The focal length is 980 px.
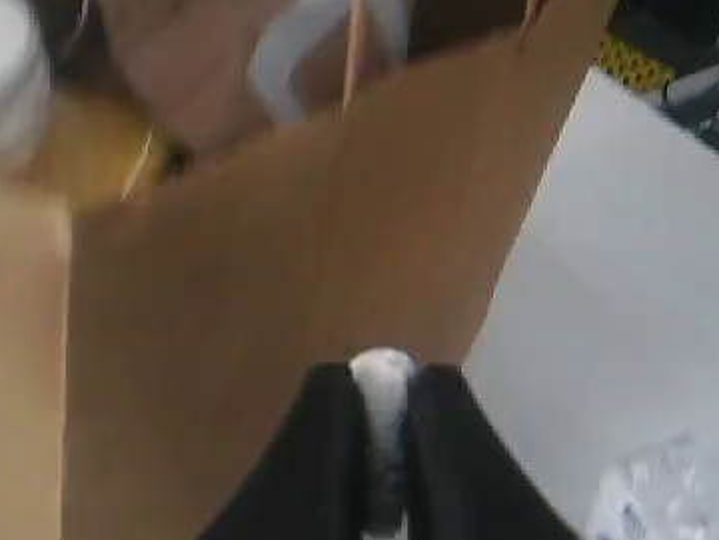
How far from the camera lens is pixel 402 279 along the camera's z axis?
296mm

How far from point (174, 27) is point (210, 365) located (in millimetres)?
80

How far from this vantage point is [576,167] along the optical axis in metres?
0.714

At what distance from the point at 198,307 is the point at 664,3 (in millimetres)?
2528

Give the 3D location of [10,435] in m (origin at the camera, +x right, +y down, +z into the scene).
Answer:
(-0.078, 0.036, 0.226)

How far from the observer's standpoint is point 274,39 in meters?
0.244

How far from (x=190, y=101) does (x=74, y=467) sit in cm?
8.8

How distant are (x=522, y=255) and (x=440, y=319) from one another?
11.29 inches

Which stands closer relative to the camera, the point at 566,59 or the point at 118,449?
the point at 118,449

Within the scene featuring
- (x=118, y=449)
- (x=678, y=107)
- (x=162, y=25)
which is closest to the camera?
(x=162, y=25)

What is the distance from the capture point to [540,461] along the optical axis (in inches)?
19.98

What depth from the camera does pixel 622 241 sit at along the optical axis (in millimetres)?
656

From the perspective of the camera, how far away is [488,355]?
55.5 cm

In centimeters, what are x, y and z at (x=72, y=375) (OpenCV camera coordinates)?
(-5.9, 2.1, 20.6)

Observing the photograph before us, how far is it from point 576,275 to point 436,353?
0.887ft

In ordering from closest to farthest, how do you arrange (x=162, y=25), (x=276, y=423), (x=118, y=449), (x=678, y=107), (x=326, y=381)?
(x=326, y=381)
(x=162, y=25)
(x=118, y=449)
(x=276, y=423)
(x=678, y=107)

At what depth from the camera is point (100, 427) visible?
22.6 centimetres

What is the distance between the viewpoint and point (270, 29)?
0.242 metres

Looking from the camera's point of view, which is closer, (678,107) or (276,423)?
(276,423)

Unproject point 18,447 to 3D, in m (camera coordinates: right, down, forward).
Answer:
(-0.077, 0.039, 0.229)

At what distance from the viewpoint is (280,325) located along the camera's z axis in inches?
9.87

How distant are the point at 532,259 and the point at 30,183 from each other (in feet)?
1.525

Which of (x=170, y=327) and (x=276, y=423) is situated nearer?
(x=170, y=327)
